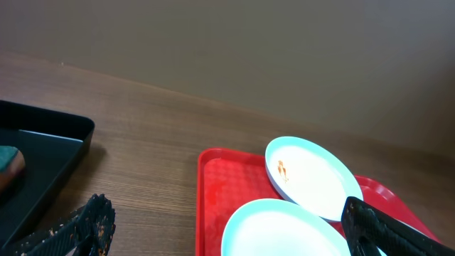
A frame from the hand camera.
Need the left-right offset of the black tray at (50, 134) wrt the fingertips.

255 mm to the left

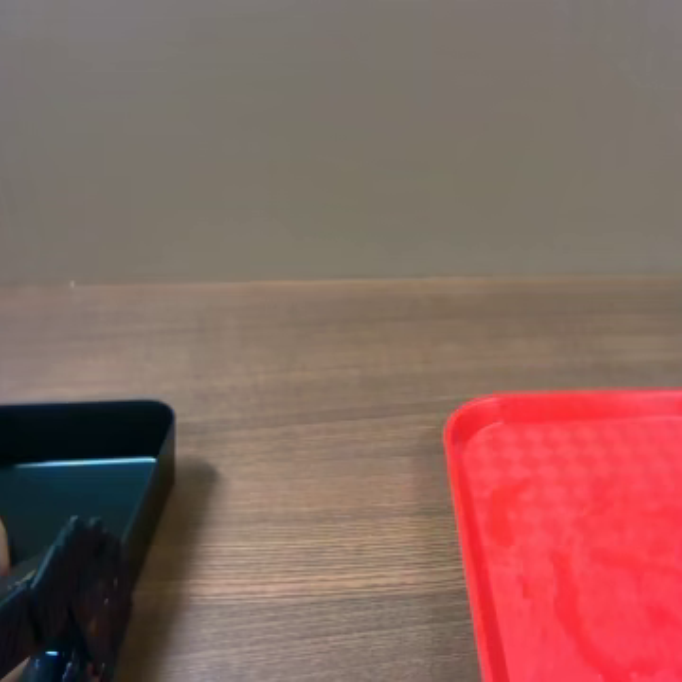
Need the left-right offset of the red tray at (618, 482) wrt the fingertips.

109 mm to the right

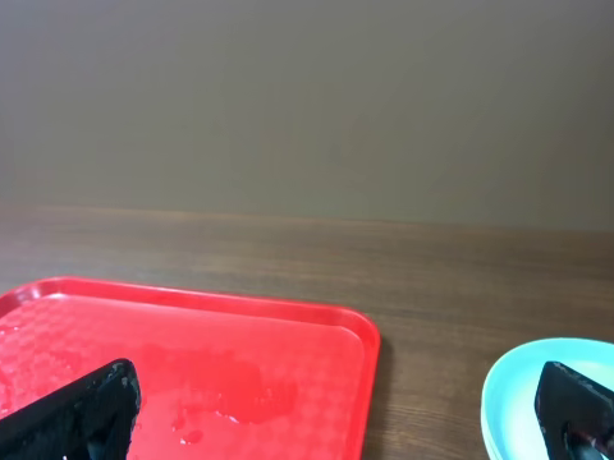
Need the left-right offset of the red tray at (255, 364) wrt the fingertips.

73 mm to the left

